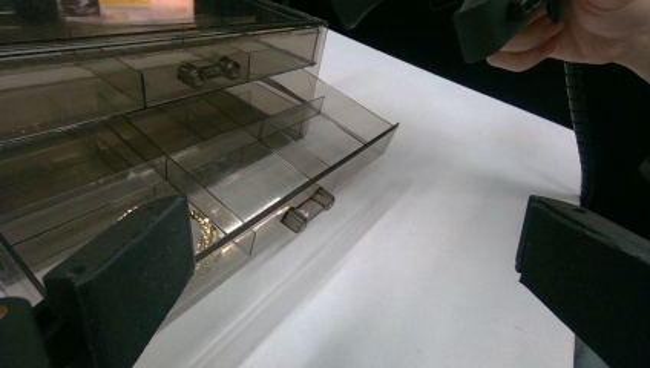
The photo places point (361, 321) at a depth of 19 cm.
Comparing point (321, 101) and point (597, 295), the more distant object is point (321, 101).
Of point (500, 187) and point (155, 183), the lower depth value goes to point (155, 183).
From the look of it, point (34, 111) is 13 cm from the camera.
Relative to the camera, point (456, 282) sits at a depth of 22 cm.
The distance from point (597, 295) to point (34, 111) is 19 cm.
